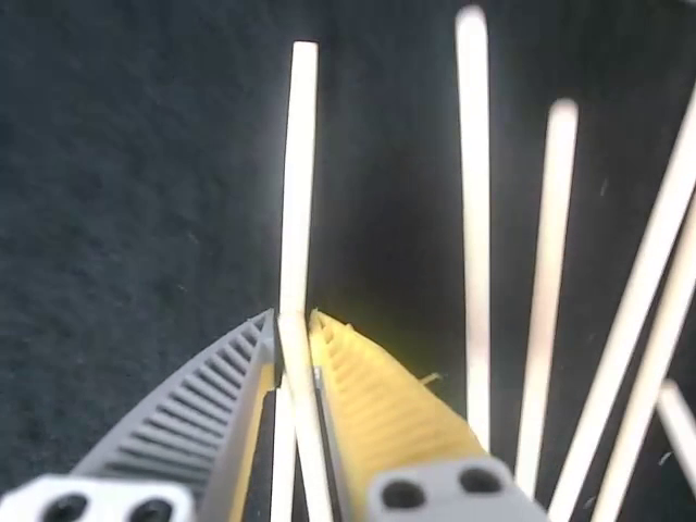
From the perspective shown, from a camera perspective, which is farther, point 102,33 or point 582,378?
point 582,378

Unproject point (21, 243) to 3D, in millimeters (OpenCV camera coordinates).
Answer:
(-73, -3, 116)

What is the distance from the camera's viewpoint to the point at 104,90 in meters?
0.105

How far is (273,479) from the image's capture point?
0.458ft

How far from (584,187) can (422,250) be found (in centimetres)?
3.9

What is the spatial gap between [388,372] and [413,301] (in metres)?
0.025

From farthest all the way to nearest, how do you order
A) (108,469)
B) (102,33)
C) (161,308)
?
(161,308), (102,33), (108,469)

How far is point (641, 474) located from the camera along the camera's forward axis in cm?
14.0

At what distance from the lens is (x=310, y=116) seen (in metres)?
0.107

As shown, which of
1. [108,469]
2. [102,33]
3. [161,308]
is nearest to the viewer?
[108,469]

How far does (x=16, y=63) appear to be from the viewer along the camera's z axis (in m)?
0.103

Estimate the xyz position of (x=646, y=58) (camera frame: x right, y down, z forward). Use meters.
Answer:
(0.065, -0.041, 0.103)

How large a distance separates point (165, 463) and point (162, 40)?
0.080 meters

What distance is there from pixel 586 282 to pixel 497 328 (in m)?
0.024

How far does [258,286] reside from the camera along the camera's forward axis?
120 millimetres

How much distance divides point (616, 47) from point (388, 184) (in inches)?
2.13

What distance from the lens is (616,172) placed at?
0.112 m

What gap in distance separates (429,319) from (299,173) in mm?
48

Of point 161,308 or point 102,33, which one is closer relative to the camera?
point 102,33

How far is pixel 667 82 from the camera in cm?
10.5

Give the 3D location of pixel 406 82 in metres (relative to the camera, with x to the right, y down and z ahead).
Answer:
(0.015, -0.036, 0.104)

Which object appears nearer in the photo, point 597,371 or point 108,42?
point 108,42

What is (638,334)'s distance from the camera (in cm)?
12.5
